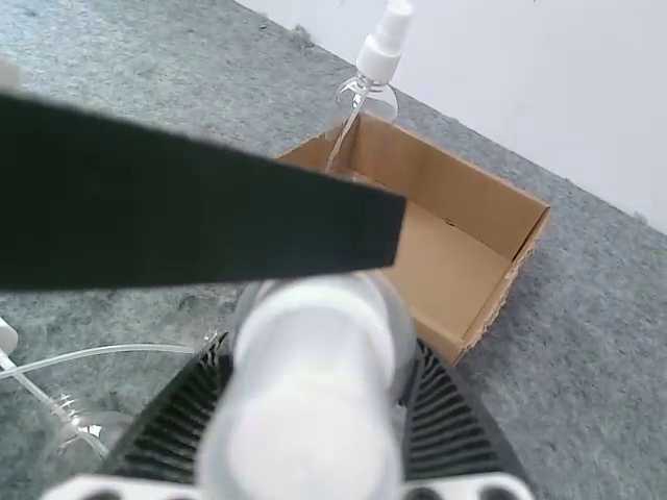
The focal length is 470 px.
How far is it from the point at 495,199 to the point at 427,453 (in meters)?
0.288

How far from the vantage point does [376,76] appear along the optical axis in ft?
0.932

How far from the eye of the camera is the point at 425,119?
1.594ft

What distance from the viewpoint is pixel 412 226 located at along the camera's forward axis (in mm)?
355

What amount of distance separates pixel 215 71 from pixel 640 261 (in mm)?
419

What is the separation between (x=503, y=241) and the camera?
0.354 meters

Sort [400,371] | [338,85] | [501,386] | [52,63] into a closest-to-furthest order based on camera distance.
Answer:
[400,371] → [501,386] → [52,63] → [338,85]

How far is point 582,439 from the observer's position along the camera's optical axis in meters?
0.263

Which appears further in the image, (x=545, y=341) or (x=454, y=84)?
(x=454, y=84)

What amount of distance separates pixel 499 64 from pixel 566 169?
118 mm

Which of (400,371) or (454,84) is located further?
(454,84)

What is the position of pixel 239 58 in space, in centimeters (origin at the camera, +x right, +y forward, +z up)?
(-10.7, 48.5, 19.8)

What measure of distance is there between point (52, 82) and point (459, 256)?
0.361m

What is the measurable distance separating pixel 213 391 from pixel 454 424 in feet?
0.171

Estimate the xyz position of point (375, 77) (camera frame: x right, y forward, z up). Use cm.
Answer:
(2.0, 28.4, 10.5)

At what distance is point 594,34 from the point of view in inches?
15.17

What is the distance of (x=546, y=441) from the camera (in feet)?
0.845

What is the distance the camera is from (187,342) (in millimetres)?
250

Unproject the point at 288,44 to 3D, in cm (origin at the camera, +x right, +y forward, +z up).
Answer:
(-6.2, 53.1, 23.3)

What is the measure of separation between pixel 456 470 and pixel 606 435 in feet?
0.777

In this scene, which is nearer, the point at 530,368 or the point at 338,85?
the point at 530,368

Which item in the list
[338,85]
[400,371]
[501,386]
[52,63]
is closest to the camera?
[400,371]

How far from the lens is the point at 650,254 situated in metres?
0.405
